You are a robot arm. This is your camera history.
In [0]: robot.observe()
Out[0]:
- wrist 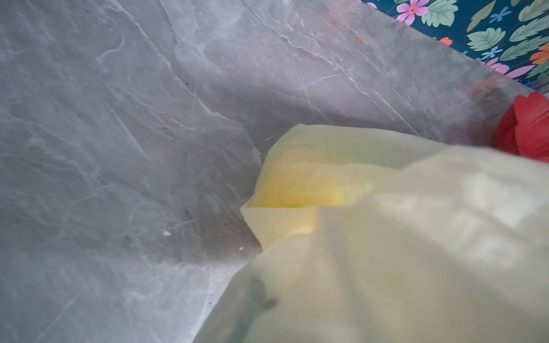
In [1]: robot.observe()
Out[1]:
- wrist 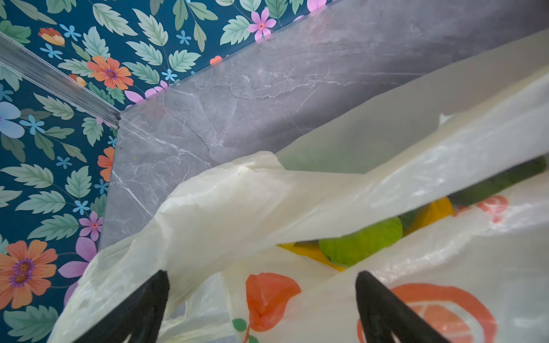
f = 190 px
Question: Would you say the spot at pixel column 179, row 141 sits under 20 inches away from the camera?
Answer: yes

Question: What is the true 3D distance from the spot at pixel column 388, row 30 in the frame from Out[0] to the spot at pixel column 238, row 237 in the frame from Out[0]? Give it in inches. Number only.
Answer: 16.9

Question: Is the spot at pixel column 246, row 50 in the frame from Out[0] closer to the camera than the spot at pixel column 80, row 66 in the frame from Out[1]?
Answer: yes

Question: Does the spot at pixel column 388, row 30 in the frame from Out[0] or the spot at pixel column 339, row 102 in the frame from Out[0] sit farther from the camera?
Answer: spot at pixel column 388, row 30 in the frame from Out[0]

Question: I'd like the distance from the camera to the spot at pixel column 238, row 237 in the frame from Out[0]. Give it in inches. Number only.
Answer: 7.6

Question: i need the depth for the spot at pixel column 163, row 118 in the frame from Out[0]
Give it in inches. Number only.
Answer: 7.7

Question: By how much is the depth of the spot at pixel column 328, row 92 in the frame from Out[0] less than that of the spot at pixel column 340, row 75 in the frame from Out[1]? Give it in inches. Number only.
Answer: 2.0

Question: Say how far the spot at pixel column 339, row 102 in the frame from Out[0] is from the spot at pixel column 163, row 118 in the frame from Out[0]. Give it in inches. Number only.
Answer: 9.0

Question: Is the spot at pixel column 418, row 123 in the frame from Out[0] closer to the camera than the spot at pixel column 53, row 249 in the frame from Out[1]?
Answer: yes

